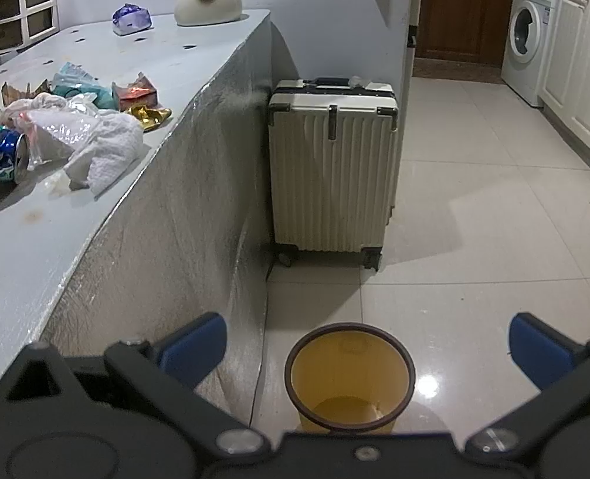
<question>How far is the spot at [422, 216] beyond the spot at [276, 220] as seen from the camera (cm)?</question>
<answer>28.5</answer>
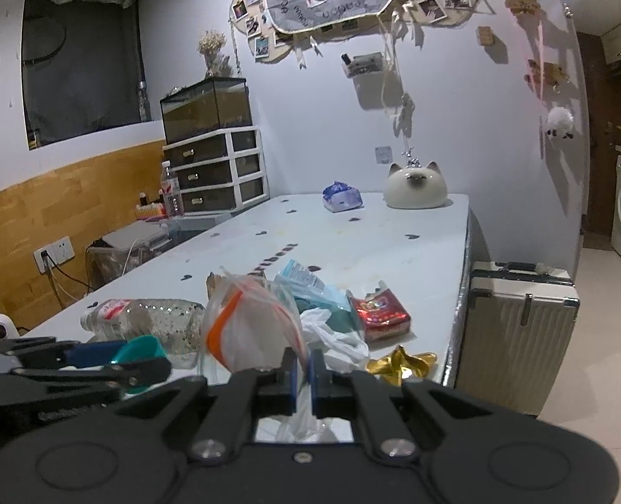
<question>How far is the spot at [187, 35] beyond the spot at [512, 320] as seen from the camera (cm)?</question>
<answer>38.6</answer>
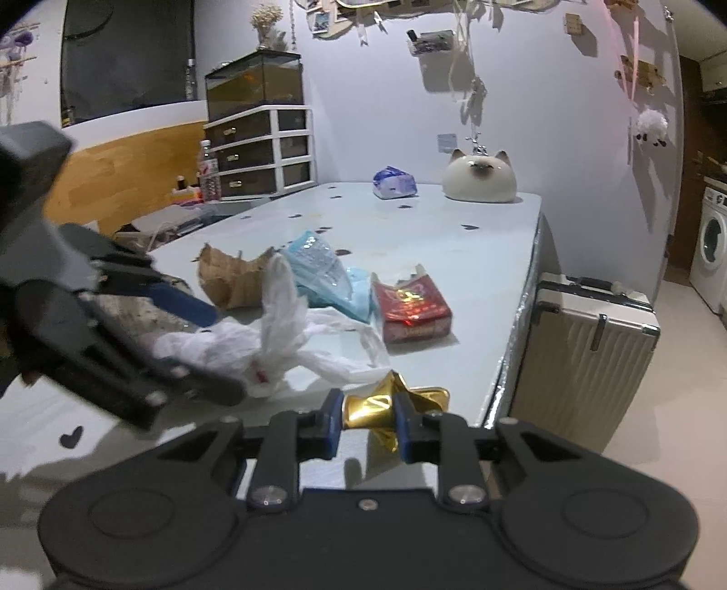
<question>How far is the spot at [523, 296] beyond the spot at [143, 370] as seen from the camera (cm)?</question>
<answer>19.9</answer>
